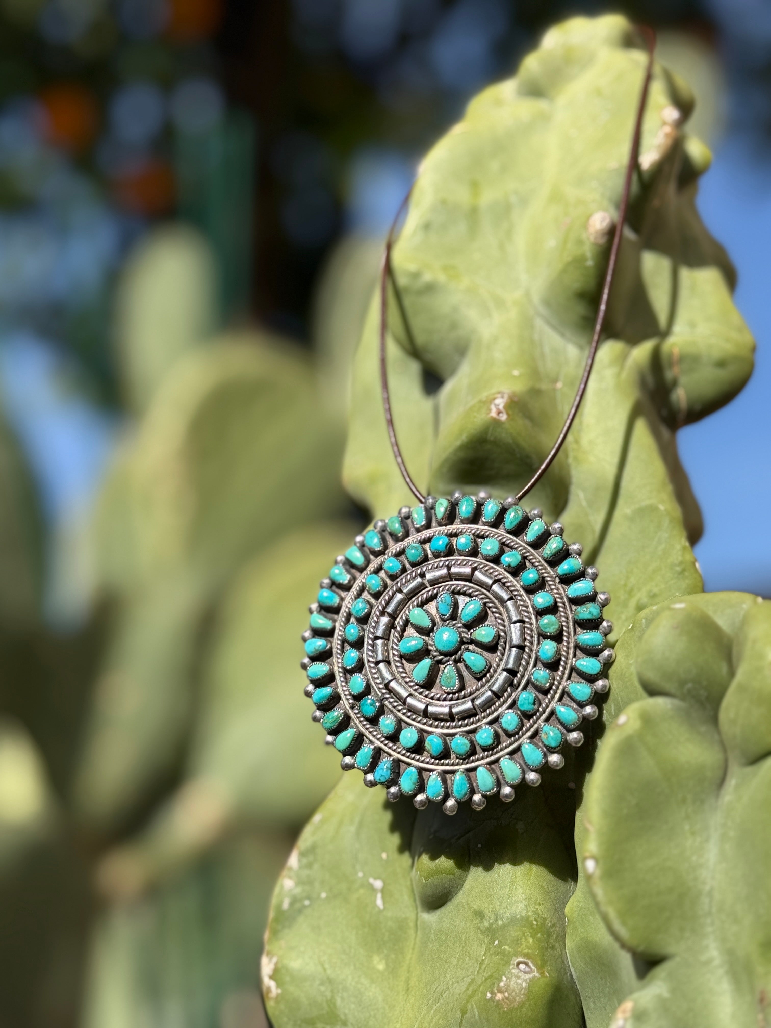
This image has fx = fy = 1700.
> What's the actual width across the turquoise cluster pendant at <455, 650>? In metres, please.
0.063
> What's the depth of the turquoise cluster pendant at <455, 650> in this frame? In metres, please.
0.341
